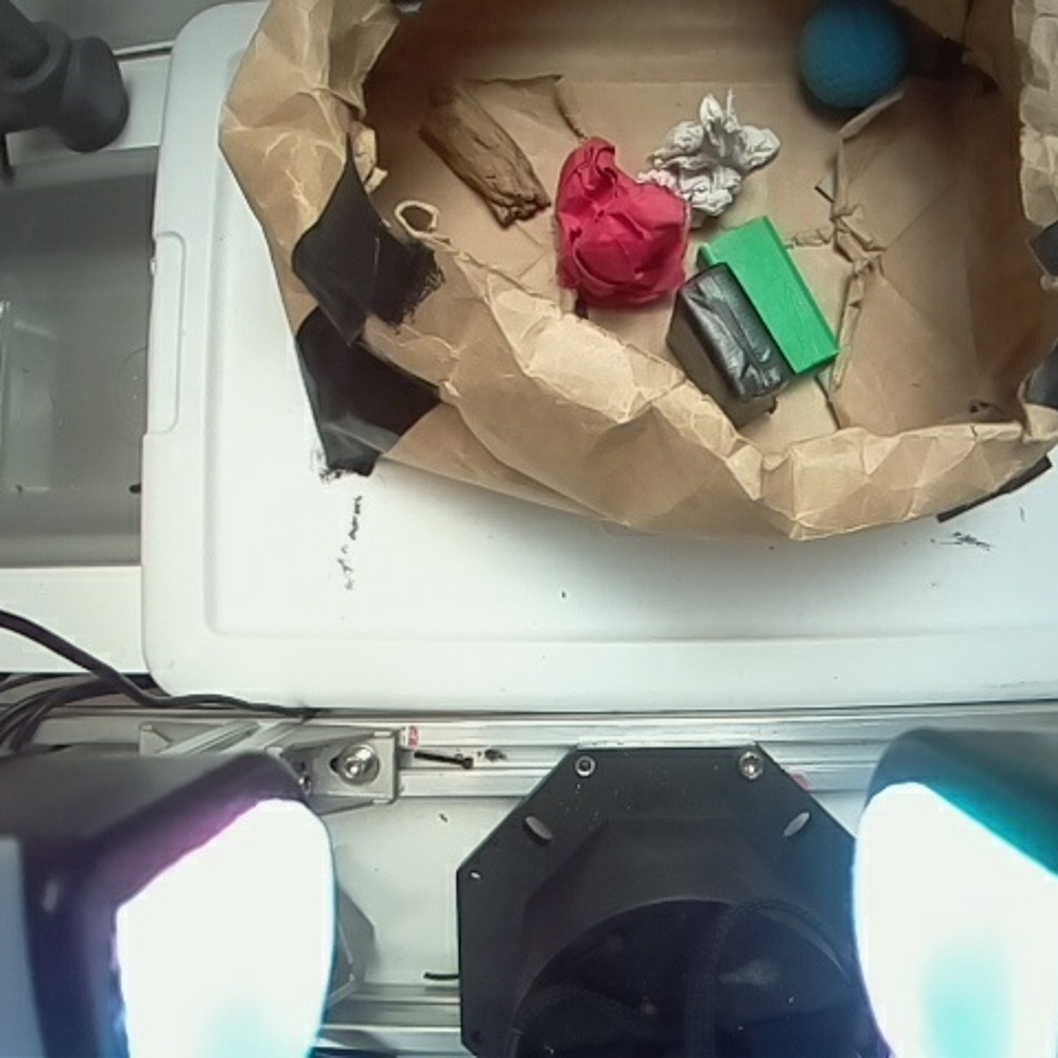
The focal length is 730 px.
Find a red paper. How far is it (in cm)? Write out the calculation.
Location: (620, 225)
Edge pixels: (621, 173), (621, 305)
Apparent size = 305 - 173 = 132 px
Actual size ~ 4.4 cm
Distance = focal length * actual size / apparent size = 730 * 4.4 / 132 = 24.3 cm
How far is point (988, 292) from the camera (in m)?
0.270
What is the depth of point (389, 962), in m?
0.269
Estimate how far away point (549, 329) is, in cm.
16.6
